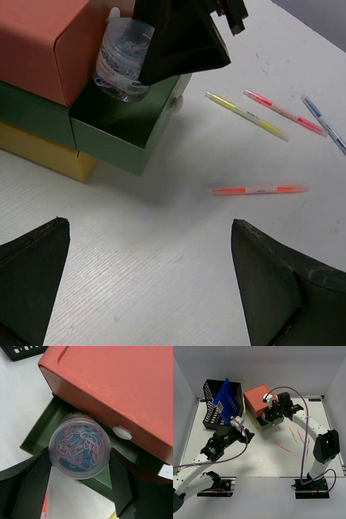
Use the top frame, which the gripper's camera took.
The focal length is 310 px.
For alignment with the open green drawer at pixel <122, 133>, is a left correction of the hand required? Yes or no? yes
Tell me the along-axis distance from the gripper's tips to the open green drawer at pixel <122, 133>. Answer in a sentence. Projected onto the approach axis, the distance from the fingertips to the open green drawer at pixel <122, 133> comes to 5.8 in.
